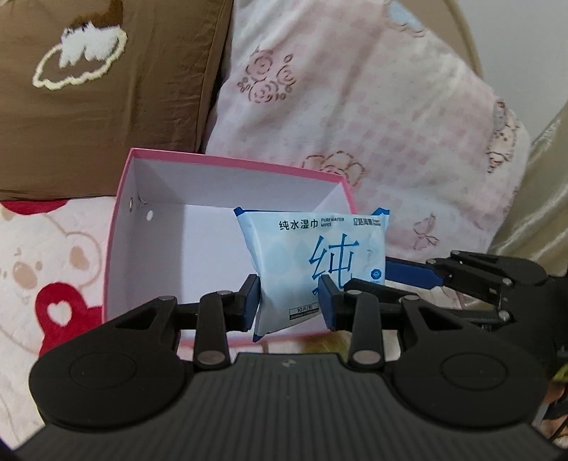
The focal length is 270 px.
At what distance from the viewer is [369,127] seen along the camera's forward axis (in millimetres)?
335

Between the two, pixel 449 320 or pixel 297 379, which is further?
pixel 449 320

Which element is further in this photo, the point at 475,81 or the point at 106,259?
the point at 475,81

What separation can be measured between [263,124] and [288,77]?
70 millimetres

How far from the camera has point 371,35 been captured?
253 mm

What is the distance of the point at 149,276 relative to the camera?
11.46 inches

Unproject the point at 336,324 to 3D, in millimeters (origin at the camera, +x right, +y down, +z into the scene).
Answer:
(20, 44, 102)

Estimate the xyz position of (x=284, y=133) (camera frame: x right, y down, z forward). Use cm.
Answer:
(-0.3, -11.3, 33.9)

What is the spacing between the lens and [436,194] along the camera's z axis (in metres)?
0.40

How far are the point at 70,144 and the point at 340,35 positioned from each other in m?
0.35

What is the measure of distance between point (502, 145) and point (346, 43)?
0.35m

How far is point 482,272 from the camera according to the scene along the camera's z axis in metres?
0.15

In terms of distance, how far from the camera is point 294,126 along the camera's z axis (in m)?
0.33

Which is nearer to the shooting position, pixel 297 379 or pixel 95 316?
pixel 297 379

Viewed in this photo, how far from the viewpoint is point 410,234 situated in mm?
424

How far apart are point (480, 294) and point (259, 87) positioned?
0.31 m

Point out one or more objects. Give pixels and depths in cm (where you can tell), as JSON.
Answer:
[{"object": "open pink box", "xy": [120, 227], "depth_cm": 23.4}, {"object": "pink checked pillow", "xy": [355, 116], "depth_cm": 32.6}, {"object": "bear-print blanket", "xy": [42, 269]}, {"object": "brown pillow", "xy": [89, 88], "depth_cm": 21.7}]

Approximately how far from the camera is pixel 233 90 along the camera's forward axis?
307 mm
